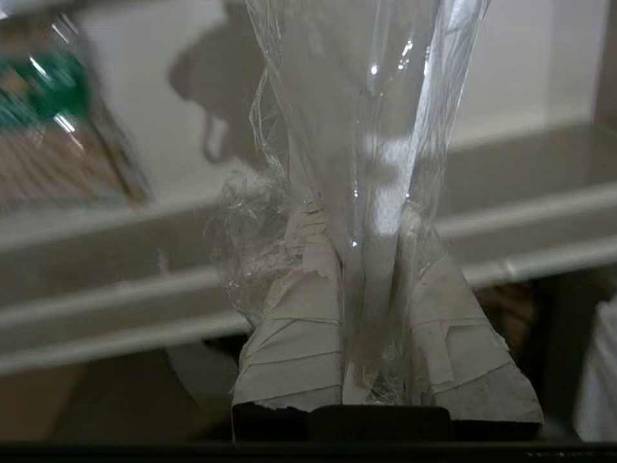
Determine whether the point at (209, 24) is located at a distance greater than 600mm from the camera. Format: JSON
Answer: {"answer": false}
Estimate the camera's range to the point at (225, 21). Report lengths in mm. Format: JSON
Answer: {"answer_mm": 398}
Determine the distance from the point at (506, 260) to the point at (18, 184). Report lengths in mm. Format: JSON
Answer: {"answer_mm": 505}
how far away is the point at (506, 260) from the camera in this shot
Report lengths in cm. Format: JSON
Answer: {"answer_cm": 34.8}
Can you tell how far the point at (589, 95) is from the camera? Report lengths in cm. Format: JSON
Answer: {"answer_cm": 43.9}
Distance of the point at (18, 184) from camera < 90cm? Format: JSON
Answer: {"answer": true}
